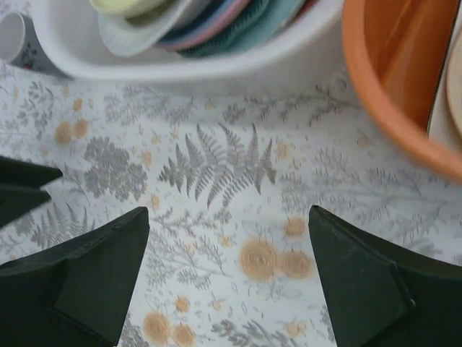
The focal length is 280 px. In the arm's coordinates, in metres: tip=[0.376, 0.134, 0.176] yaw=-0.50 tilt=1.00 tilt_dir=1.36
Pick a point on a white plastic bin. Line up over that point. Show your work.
White plastic bin: pixel (304, 54)
Going straight down, the gripper lands at: (294, 204)
Offset right in the picture ≈ 0.035 m
Offset up in the picture ≈ 0.094 m
Picture right, in the arm's axes = (cos(yaw), sin(yaw)) = (cos(-0.50), sin(-0.50)) = (0.878, -0.479)
Picture up, in the arm's axes = (-sin(yaw), cos(yaw)) = (0.479, 0.878)
Move = offset right × picture right + offset up × picture up = 0.035 × (0.878, -0.479) + 0.094 × (0.479, 0.878) = (0.076, 0.066) m
Goal = tip + move = (0.376, 0.134) + (0.076, 0.066) = (0.452, 0.200) m
Distance to move = √(0.076² + 0.066²) = 0.101 m
Lined up before moving (within 0.02 m)? 0.101 ≥ 0.02, so no
